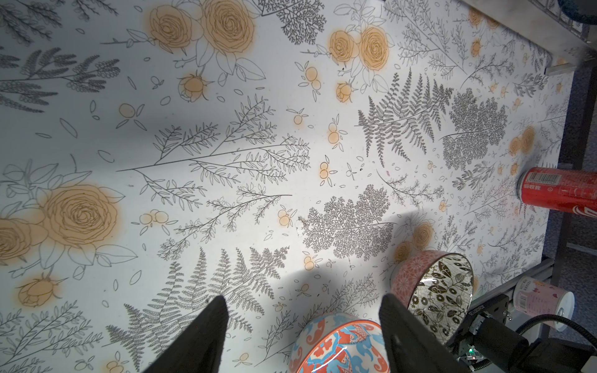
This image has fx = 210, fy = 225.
Operator: sideways + vertical offset from gripper axis to the bowl at (339,345)
Give it in inches.
Robot: right: 1.8, then down: 7.5
Operator: Moving forward 7 inches along where it's aimed, does the hand stay short of the bowl at (339,345)?
Robot: no
